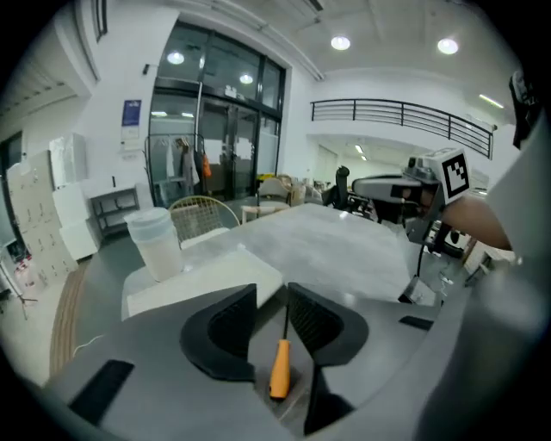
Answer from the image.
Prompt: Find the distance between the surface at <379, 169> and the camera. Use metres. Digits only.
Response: 4.901

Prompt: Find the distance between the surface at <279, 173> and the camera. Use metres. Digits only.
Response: 4.195

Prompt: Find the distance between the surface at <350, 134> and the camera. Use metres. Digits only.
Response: 3.355

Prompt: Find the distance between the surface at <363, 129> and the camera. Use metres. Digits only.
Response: 3.049

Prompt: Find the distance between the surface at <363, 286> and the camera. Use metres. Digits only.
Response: 0.282

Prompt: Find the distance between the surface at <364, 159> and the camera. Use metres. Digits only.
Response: 5.192

